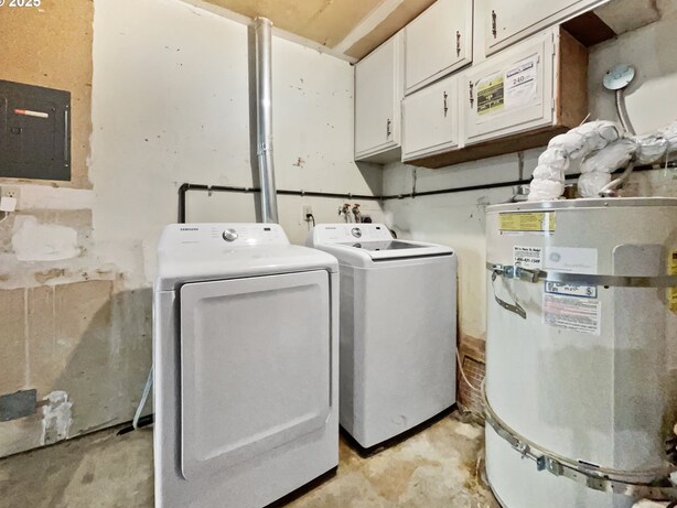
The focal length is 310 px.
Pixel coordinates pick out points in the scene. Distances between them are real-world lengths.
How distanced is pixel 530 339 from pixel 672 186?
89 cm

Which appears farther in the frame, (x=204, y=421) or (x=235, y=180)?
(x=235, y=180)

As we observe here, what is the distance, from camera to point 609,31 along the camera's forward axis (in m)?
1.36

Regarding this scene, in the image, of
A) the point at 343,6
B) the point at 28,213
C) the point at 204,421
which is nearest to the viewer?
the point at 204,421

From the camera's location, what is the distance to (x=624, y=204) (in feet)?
3.14

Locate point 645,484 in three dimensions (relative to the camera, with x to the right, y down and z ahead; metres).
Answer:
(0.98, 0.74, 0.97)

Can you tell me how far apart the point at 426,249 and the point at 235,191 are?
1.34 m

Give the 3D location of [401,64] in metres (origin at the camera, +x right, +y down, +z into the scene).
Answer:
(0.43, -1.29, 2.12)

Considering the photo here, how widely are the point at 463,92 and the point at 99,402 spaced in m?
2.72

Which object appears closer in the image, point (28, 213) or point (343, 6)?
point (28, 213)

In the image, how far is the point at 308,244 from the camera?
82.6 inches

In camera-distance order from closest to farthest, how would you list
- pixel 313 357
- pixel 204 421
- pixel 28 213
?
pixel 204 421 < pixel 313 357 < pixel 28 213

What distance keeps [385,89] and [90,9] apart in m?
1.79

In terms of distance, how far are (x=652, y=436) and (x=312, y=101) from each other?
2.59 metres

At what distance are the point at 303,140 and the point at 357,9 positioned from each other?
89cm

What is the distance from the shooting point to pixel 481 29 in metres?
1.60

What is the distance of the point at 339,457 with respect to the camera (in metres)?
1.60

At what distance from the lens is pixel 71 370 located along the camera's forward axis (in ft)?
5.72

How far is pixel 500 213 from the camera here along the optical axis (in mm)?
1250

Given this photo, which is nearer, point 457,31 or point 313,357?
point 313,357

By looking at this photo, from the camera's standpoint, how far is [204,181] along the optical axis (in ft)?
6.78

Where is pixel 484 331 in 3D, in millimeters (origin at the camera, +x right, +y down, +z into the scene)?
(927, 489, 1950)

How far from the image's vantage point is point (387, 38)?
7.47 feet
